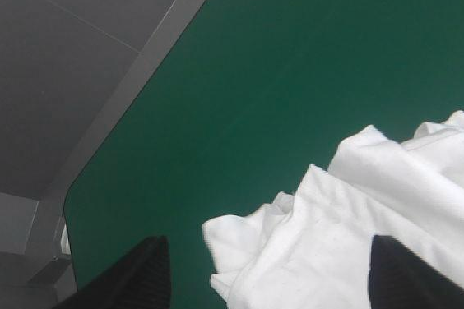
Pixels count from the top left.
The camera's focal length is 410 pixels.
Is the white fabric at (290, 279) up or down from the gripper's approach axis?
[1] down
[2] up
1
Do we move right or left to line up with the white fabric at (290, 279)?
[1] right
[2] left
1
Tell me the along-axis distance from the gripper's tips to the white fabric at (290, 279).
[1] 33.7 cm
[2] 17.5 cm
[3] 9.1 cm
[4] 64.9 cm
3
